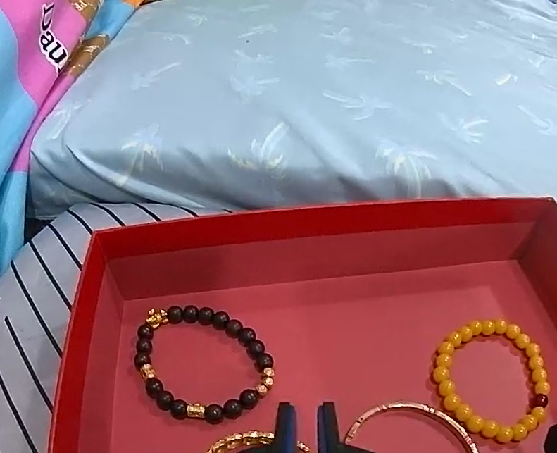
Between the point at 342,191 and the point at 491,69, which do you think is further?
the point at 491,69

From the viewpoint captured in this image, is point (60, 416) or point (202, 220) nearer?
point (60, 416)

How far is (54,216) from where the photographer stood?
1.005 ft

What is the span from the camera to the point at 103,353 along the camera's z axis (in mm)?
174

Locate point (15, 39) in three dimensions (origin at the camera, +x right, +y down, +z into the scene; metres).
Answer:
(-0.197, -0.150, 0.262)

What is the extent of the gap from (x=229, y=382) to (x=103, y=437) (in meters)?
0.06

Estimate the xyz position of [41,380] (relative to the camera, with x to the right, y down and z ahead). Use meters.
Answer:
(-0.120, 0.071, 0.182)

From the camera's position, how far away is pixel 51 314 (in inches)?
8.42

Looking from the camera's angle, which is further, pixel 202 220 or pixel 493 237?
pixel 493 237

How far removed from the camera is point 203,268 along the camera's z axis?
0.21 metres

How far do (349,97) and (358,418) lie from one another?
22.9cm

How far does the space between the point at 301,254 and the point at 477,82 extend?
0.27 meters

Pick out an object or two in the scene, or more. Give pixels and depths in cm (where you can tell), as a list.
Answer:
- rose-gold bangle (419, 450)
- red tray (306, 218): 19.8 cm
- pale blue pillow (412, 91): 32.9 cm

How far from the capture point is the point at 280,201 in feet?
0.86

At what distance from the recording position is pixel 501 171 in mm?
251

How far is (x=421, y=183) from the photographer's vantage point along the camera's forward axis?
0.24 m

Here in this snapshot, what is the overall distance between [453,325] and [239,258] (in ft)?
0.37

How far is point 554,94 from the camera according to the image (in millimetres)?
364
